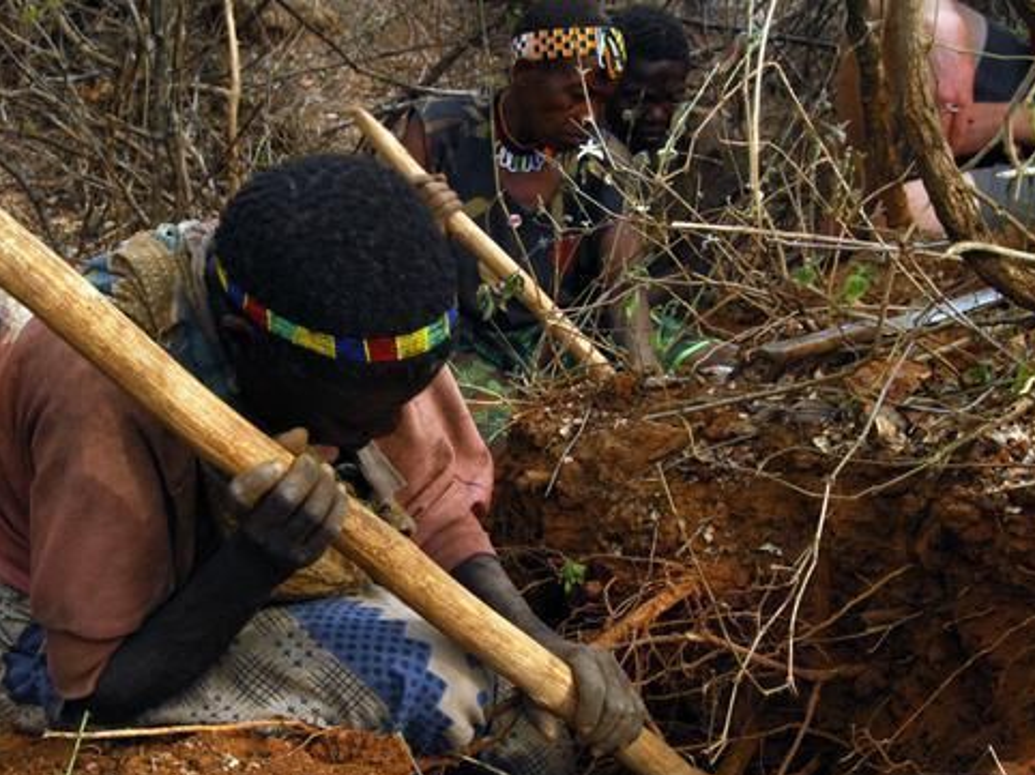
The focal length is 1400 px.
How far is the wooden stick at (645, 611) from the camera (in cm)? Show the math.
Edge pixels: (600, 646), (696, 577)
True span ≈ 21.7 cm
Span in pixels = √((696 − 600)² + (646 − 577)²) = 118 px
Depth = focal length × true span ÷ span in pixels = 1400 × 21.7 ÷ 118 = 257.5 cm
